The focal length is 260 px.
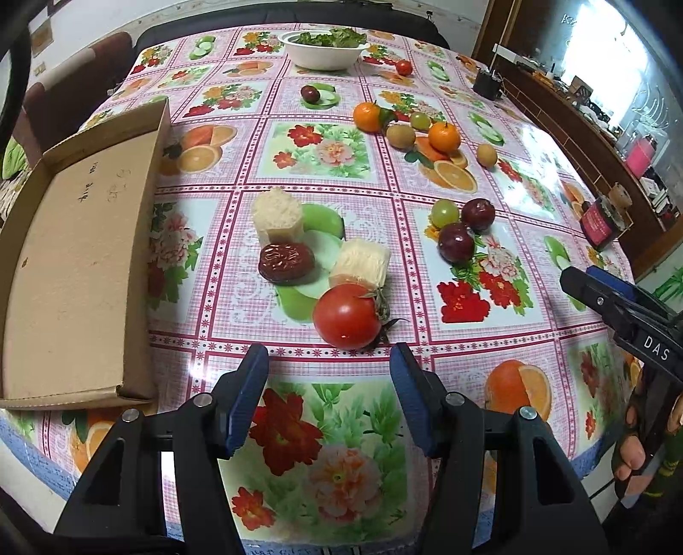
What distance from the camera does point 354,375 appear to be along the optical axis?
12.9 cm

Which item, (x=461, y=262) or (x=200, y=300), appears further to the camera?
(x=461, y=262)

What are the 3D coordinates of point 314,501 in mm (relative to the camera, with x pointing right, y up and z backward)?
(-6, -102, -90)

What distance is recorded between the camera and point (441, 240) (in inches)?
6.49

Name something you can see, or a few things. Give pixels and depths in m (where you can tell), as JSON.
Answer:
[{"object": "dark red date", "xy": [286, 263], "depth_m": 0.140}, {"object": "green grape", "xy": [445, 213], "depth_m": 0.173}, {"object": "shallow cardboard box", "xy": [72, 273]}, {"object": "red tomato", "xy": [347, 316], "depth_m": 0.114}, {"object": "small tomato", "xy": [404, 67], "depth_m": 0.344}]

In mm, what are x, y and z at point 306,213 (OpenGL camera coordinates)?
(-15, 47, -180)

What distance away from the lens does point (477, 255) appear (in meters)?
0.177

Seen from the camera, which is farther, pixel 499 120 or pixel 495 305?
pixel 499 120

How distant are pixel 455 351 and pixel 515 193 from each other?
0.695ft

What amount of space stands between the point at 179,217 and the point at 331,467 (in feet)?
0.618

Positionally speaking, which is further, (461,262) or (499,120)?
(499,120)

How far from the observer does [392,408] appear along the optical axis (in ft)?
0.395

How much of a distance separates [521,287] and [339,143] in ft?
0.666

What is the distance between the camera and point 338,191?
19.3 centimetres

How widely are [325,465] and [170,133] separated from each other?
329mm

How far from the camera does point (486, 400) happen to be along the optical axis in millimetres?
123

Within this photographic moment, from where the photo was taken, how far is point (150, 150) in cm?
20.2

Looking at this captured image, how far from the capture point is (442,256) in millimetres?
172
